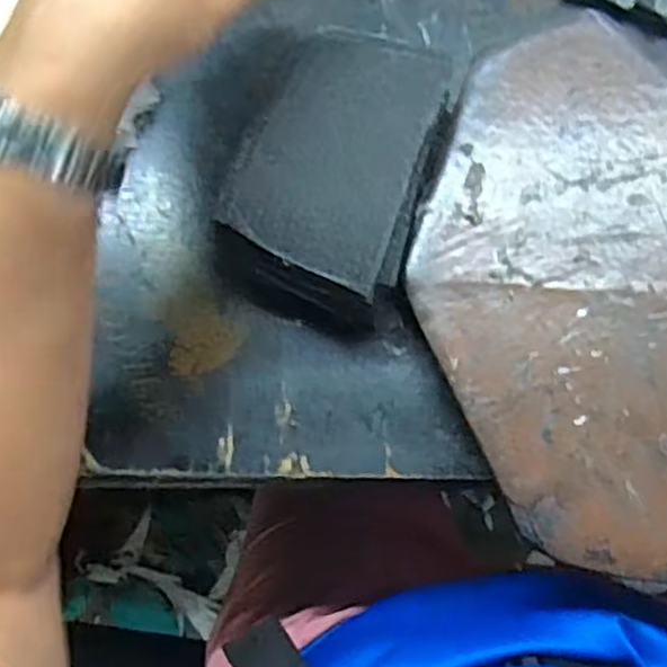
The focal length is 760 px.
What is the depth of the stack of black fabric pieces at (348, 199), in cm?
35.8
